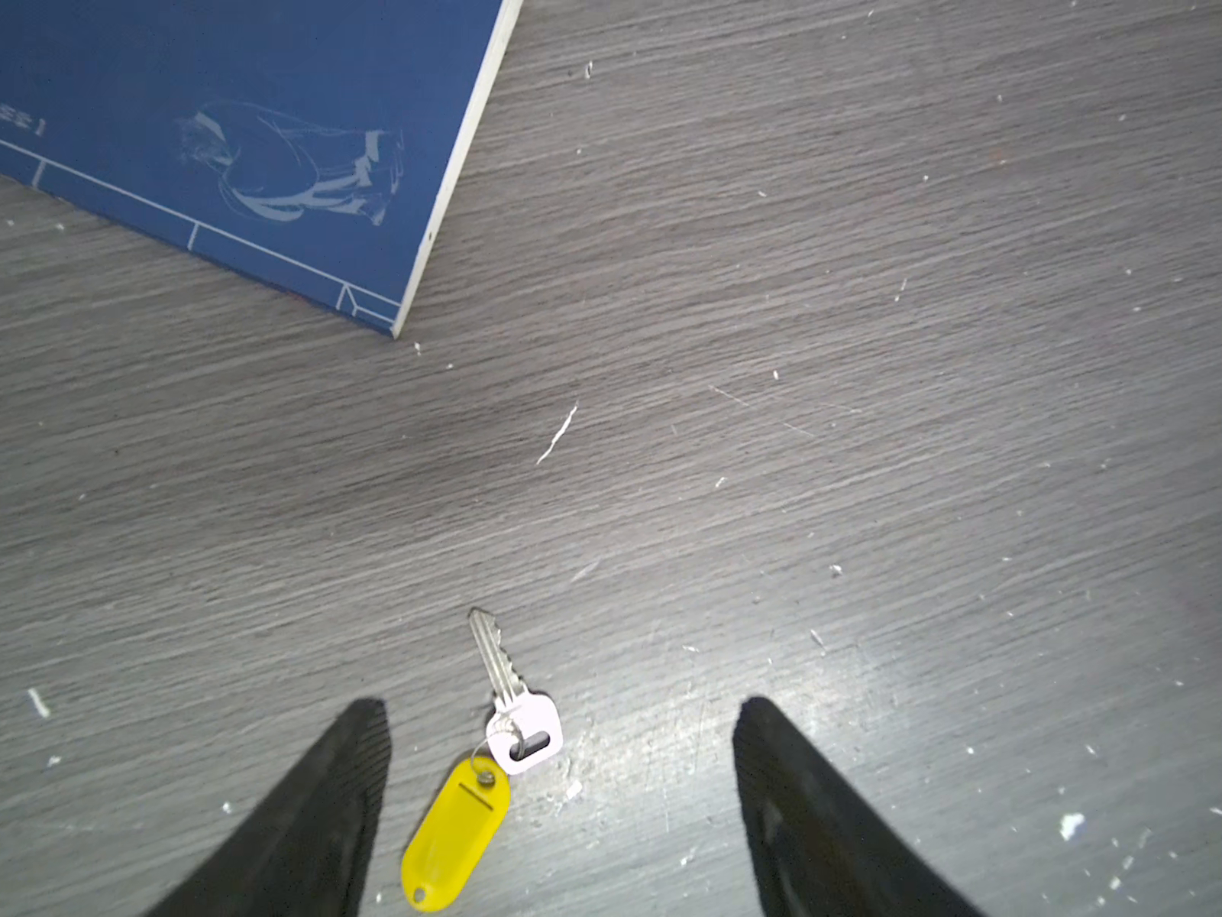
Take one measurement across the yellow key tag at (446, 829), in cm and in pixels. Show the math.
True size ≈ 2.2 cm
Endpoints: (425, 817), (483, 852)
Apparent size = √((483 − 425)² + (852 − 817)²) = 68 px
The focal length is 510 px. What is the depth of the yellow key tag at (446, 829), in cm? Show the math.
Distance = focal length × true size / apparent size = 510 × 2.2 / 68 = 16.5 cm
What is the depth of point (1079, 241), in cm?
20.2
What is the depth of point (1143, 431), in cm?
20.3
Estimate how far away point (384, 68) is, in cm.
16.3
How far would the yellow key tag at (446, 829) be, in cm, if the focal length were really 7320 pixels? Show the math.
Distance = focal length × true size / apparent size = 7320 × 2.2 / 68 = 236.8 cm
